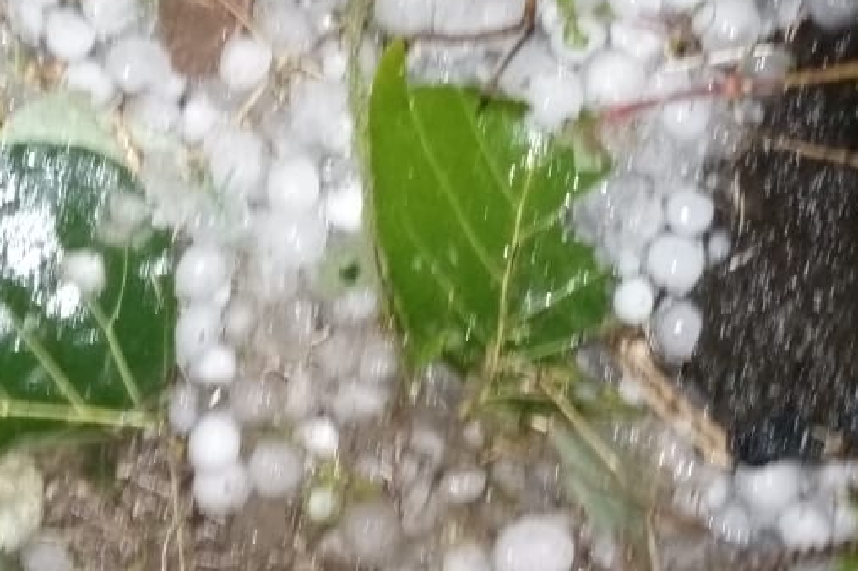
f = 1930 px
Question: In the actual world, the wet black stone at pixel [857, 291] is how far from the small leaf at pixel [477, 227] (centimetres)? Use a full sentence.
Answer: The wet black stone at pixel [857, 291] and the small leaf at pixel [477, 227] sit about 8.7 cm from each other.

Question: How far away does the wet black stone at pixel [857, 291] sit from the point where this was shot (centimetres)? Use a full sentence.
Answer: The wet black stone at pixel [857, 291] sits 42.9 cm from the camera.

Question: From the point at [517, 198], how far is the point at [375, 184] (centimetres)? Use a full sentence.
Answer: The estimated distance from the point at [375, 184] to the point at [517, 198] is 3.1 cm.

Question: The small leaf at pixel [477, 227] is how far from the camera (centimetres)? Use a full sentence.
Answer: From the viewpoint of this photo, the small leaf at pixel [477, 227] is 41.6 cm away.

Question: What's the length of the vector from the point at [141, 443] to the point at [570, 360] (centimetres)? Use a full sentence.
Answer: A string stretched from the point at [141, 443] to the point at [570, 360] would measure 9.8 cm.

